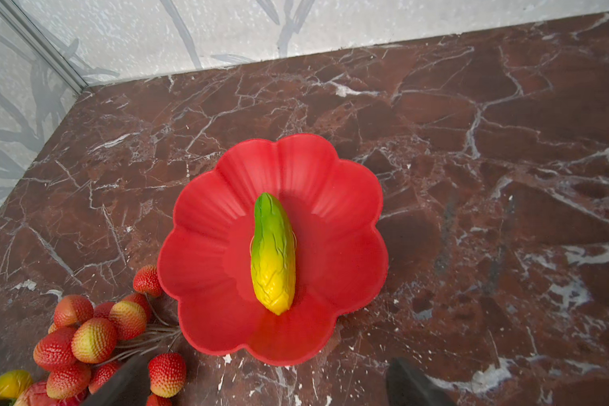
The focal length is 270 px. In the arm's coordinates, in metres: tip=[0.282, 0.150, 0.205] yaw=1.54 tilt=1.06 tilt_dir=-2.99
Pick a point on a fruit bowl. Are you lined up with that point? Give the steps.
Fruit bowl: pixel (326, 190)
Going straight down, the gripper lands at: (326, 385)
Error right in the image ≈ 0.026 m
Error up in the image ≈ 0.190 m
Image right, in the arm's axes = (cos(yaw), sin(yaw)) = (cos(1.54), sin(1.54)) = (0.031, 1.000)
Image up, in the arm's axes = (-sin(yaw), cos(yaw)) = (-1.000, 0.031)
Move = error right × image right + error up × image up = 0.026 × (0.031, 1.000) + 0.190 × (-1.000, 0.031) = (-0.189, 0.032) m
Target = tip + move = (0.282, 0.150) + (-0.189, 0.032) = (0.093, 0.182) m
Length of the move = √((-0.189)² + 0.032²) = 0.192 m
Lined up (within 0.02 m)? 0.192 ≥ 0.02, so no
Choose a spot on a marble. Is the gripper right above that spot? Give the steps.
Marble: pixel (499, 127)
Going straight down, the gripper lands at: (326, 385)
Error right in the image ≈ 0.237 m
Error up in the image ≈ 0.245 m
Image right, in the arm's axes = (cos(yaw), sin(yaw)) = (cos(1.54), sin(1.54)) = (0.031, 1.000)
Image up, in the arm's axes = (-sin(yaw), cos(yaw)) = (-1.000, 0.031)
Move = error right × image right + error up × image up = 0.237 × (0.031, 1.000) + 0.245 × (-1.000, 0.031) = (-0.238, 0.245) m
Target = tip + move = (0.282, 0.150) + (-0.238, 0.245) = (0.044, 0.395) m
Length of the move = √((-0.238)² + 0.245²) = 0.342 m
Lined up (within 0.02 m)? 0.342 ≥ 0.02, so no
